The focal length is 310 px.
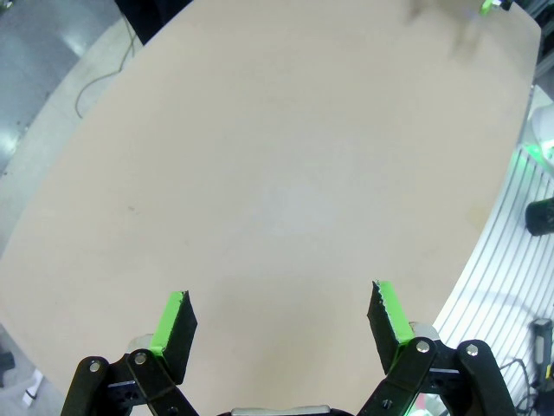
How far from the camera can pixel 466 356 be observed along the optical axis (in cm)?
8.1

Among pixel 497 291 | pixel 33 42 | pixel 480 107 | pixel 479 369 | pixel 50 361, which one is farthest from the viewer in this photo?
pixel 33 42

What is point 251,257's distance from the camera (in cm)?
39.0

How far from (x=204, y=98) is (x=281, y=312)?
311mm

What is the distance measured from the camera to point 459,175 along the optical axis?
41.4 cm

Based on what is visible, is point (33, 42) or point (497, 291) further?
point (33, 42)

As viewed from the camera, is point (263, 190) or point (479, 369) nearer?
point (479, 369)

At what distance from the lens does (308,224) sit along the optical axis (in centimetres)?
39.8

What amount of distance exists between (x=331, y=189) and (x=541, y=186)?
599 mm

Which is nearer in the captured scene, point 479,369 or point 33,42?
point 479,369

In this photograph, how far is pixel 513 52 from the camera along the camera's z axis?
1.512 ft

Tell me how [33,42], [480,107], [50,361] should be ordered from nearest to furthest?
[50,361] < [480,107] < [33,42]

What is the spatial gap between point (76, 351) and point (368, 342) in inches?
16.37

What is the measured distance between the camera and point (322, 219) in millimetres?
399

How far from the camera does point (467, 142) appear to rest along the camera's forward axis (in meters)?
0.423

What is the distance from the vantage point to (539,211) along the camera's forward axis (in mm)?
516

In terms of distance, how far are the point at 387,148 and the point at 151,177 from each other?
32.8 cm

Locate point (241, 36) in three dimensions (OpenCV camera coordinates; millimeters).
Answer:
(-55, -276, 439)

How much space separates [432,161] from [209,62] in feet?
1.186

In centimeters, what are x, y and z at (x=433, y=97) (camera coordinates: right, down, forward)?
(24.8, -18.2, 43.2)

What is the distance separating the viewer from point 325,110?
1.383ft

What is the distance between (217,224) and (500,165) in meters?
0.453

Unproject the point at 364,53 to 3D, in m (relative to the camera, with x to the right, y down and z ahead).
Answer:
(0.139, -0.251, 0.439)
